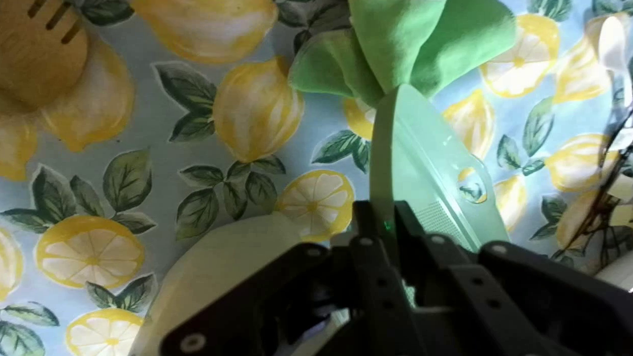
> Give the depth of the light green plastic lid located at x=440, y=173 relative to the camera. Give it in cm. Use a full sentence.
From the lens, the light green plastic lid located at x=440, y=173 is about 22.1 centimeters away.
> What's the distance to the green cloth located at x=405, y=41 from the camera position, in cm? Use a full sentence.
Along the camera's viewing axis, the green cloth located at x=405, y=41 is 23.8 centimeters out.
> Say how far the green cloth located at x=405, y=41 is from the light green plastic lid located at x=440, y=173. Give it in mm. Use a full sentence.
The straight-line distance between the green cloth located at x=405, y=41 and the light green plastic lid located at x=440, y=173 is 88 millimeters.
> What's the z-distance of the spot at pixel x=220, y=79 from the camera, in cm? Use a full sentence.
The z-distance from the camera to the spot at pixel x=220, y=79 is 27.8 centimeters.
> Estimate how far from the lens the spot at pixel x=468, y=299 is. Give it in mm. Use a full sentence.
The range from the camera to the spot at pixel x=468, y=299 is 90 millimeters.
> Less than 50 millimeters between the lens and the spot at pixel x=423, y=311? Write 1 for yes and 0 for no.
0
